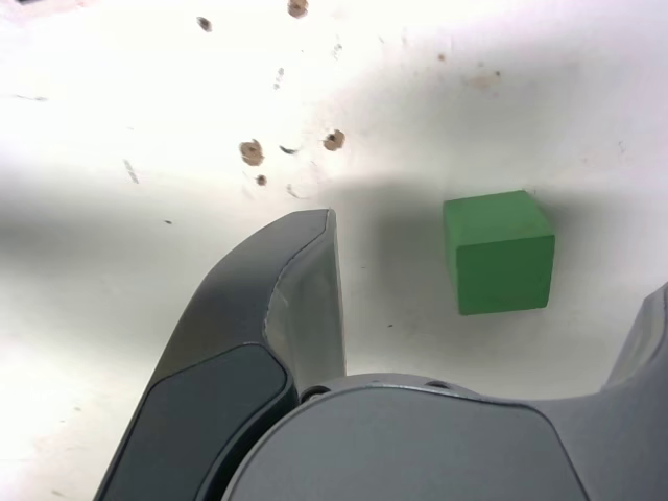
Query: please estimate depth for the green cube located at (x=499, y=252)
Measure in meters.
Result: 0.168 m
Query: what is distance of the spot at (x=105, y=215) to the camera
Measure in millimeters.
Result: 220 mm
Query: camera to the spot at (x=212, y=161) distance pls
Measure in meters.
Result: 0.198 m
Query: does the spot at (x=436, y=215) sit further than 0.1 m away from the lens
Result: Yes
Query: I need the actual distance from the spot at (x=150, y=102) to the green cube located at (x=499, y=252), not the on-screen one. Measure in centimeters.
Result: 16.7 cm
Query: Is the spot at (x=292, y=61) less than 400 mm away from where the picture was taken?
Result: Yes
